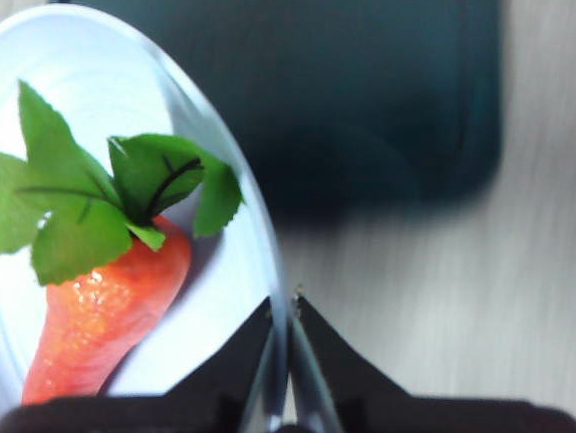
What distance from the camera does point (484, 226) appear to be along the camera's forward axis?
6.83 inches

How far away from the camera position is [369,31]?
193 millimetres

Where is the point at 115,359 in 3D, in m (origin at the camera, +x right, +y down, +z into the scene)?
(-0.066, 0.055, 0.173)

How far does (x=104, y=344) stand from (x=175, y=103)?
8.8 cm

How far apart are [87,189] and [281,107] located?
0.370ft

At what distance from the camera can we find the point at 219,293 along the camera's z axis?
0.154 meters

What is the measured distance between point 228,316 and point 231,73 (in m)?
0.131

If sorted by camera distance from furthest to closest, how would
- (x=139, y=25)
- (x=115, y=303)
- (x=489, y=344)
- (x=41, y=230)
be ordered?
(x=139, y=25) > (x=489, y=344) > (x=115, y=303) > (x=41, y=230)

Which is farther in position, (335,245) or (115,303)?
(335,245)

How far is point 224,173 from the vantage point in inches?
4.95

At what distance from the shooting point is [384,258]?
0.633 ft

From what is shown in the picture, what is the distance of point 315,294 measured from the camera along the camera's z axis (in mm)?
209

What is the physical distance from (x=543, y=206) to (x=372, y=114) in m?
0.074

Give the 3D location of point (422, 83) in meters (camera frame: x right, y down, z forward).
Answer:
(0.053, -0.052, 0.181)

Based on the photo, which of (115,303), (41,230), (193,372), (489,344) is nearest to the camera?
(193,372)

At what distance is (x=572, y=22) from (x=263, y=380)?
161mm

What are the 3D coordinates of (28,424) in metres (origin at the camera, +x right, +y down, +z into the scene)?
(-0.031, 0.025, 0.053)

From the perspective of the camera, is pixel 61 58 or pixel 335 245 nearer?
pixel 61 58

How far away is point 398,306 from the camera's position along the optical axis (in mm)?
190

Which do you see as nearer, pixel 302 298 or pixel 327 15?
pixel 302 298

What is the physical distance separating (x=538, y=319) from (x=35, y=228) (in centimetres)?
16.6

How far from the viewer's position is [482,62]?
0.551 feet

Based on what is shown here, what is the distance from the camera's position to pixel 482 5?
0.169m
